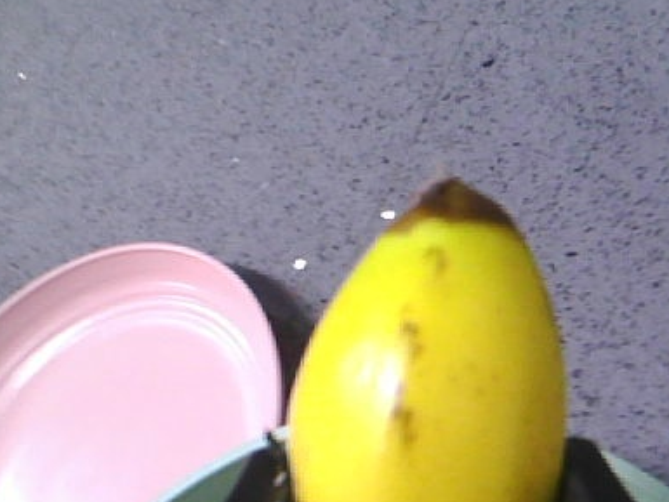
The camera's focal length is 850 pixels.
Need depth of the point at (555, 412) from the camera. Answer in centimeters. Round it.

Roughly 10cm from the viewpoint.

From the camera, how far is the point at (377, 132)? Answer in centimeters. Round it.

Its depth is about 39cm.

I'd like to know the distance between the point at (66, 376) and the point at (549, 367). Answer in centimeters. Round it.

It comes to 32cm.

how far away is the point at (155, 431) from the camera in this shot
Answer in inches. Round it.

14in.

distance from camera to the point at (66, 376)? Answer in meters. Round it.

That's 0.39m.

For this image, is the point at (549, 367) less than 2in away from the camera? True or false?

false

